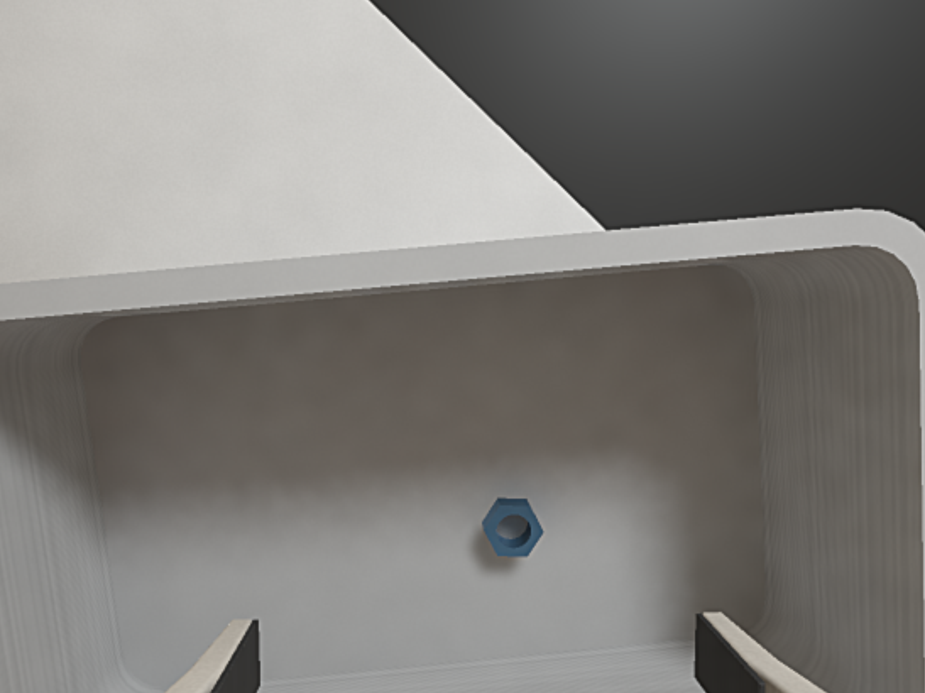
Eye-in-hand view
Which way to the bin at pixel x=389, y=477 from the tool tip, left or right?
left
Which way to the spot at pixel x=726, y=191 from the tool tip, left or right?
right
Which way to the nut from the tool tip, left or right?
right
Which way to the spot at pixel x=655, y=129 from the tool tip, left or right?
right
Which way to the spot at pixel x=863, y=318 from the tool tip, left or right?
right
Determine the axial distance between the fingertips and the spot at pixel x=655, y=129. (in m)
0.073 meters
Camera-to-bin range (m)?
0.220 meters
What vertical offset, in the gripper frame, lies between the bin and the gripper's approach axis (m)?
up: 0.021 meters
